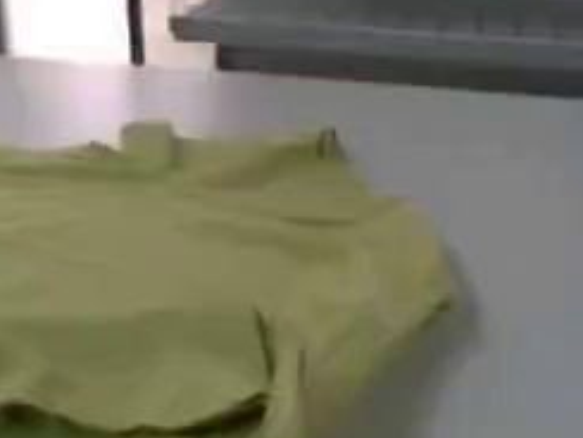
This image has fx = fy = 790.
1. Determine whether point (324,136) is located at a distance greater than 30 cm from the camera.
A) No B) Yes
B)
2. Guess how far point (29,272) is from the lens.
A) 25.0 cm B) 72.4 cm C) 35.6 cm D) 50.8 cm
C)
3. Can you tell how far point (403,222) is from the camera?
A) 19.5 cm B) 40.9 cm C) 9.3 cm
B)
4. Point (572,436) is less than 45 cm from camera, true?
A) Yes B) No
A)
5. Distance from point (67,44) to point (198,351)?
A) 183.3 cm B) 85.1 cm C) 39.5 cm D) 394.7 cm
A)
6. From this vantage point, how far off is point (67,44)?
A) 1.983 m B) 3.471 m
A)
